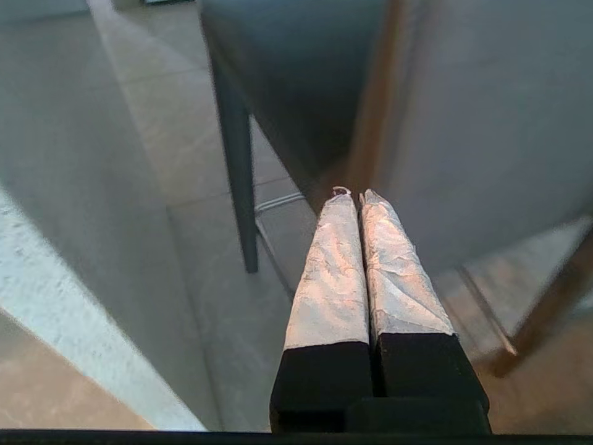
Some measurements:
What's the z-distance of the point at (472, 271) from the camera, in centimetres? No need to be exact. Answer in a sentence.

The distance between the lens and the point at (472, 271) is 94 centimetres.

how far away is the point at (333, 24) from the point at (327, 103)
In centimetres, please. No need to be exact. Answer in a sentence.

Between the point at (327, 103) and the point at (333, 24), the distance is 15 centimetres.

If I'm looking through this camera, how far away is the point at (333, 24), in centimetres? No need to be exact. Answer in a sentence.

The point at (333, 24) sits 48 centimetres from the camera.

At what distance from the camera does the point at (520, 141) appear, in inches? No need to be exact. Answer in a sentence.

In camera coordinates, the point at (520, 141) has a depth of 8 inches.

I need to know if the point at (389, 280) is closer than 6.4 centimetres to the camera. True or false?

false

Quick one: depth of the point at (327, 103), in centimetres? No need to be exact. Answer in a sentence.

The range from the camera to the point at (327, 103) is 39 centimetres.

